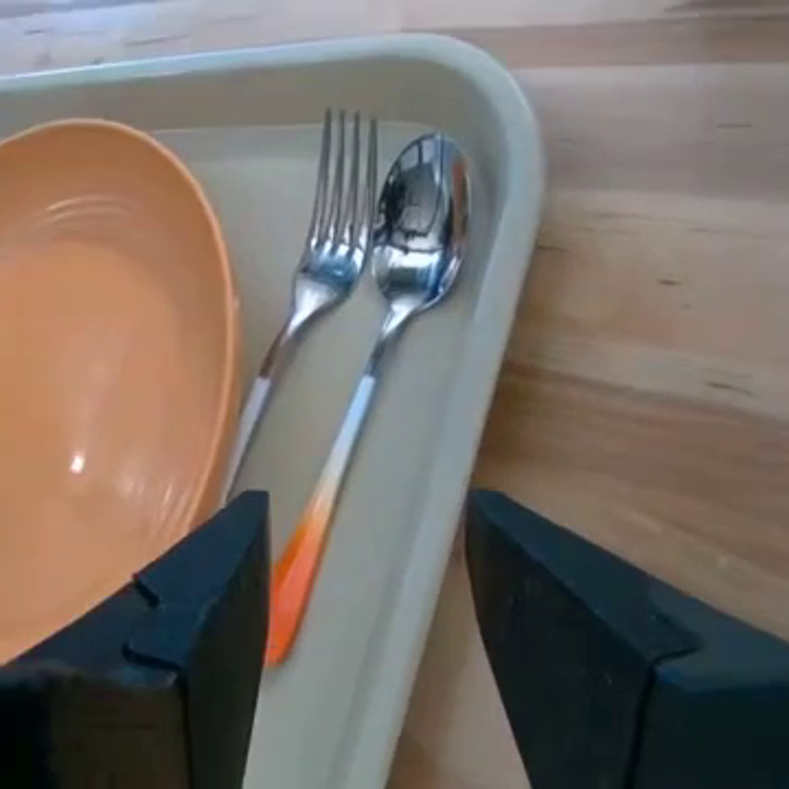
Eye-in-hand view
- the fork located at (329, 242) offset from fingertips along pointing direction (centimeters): 16.7
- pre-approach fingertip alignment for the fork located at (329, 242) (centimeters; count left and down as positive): [0.3, -1.8]
